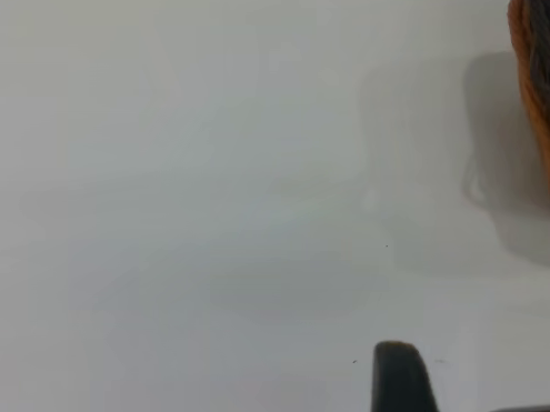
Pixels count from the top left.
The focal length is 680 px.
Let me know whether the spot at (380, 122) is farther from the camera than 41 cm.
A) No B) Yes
B
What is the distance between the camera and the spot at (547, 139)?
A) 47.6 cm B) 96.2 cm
A
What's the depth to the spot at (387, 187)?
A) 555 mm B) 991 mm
A
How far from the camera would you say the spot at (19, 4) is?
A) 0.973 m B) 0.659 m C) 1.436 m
B
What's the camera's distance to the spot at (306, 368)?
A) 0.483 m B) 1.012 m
A
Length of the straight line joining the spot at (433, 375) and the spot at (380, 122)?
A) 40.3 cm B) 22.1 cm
B
